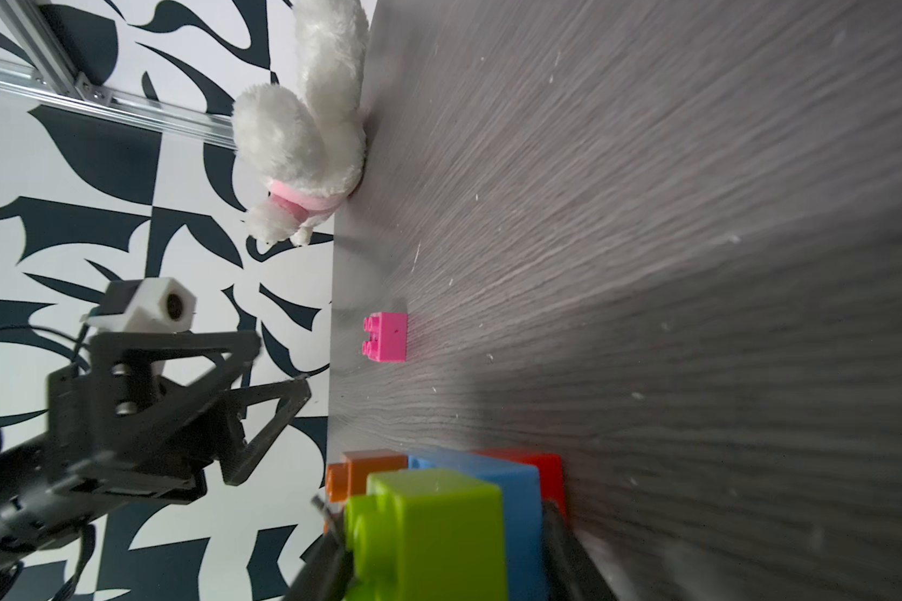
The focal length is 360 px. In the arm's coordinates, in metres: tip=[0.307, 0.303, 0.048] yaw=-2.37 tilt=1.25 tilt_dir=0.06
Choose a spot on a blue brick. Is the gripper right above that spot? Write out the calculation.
Blue brick: at (521, 490)
Spot straight below the gripper: (563, 504)
Error right in the picture ≈ 0.017 m (as if seen from straight overhead; perspective puts the point's pixel left of the landing spot)
Error up in the picture ≈ 0.010 m
Picture right, in the arm's axes = (cos(yaw), sin(yaw)) = (cos(-2.37), sin(-2.37)) = (-0.717, -0.697)
Picture up, in the arm's axes = (-sin(yaw), cos(yaw)) = (0.697, -0.717)
Move = error right × picture right + error up × picture up = 0.017 × (-0.717, -0.697) + 0.010 × (0.697, -0.717) = (-0.005, -0.019) m
Goal = tip + move = (0.307, 0.303) + (-0.005, -0.019) = (0.302, 0.284) m
Length of the move = √((-0.005)² + (-0.019)²) = 0.01965 m
Lined up (within 0.02 m)? 0.01965 < 0.02, so yes
